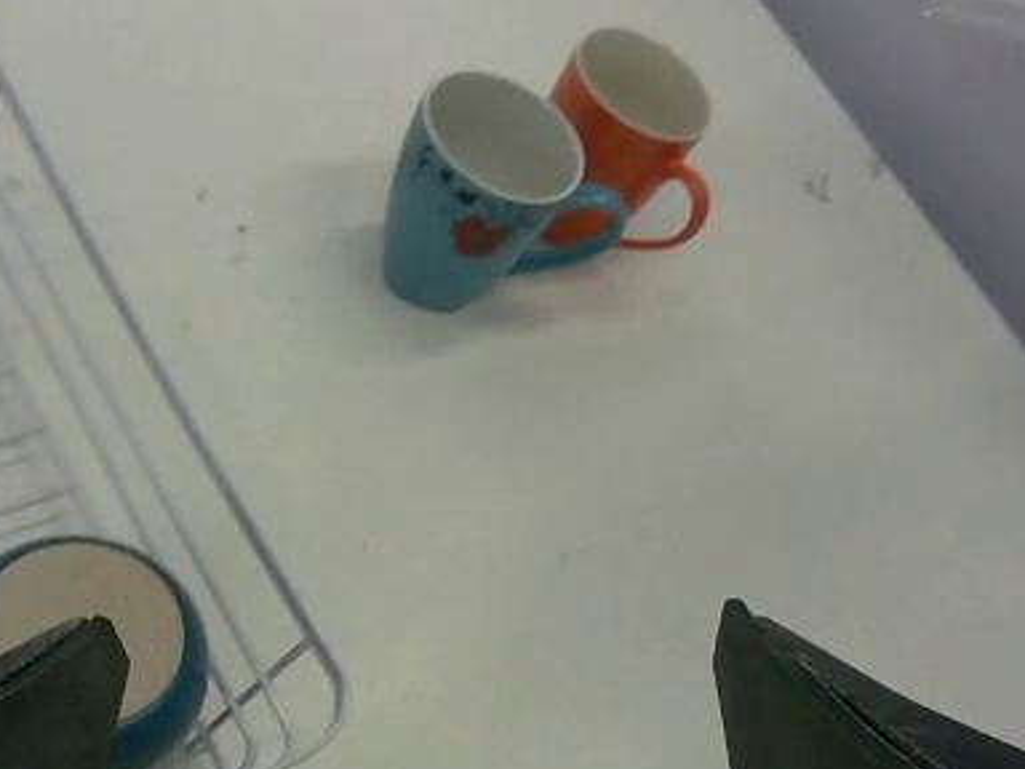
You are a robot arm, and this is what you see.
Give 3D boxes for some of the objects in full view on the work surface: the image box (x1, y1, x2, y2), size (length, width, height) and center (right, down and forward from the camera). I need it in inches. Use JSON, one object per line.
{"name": "blue mug", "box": [384, 72, 627, 312], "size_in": [4.1, 3.1, 4.1], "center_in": [-0.6, -3.2, 21.2]}

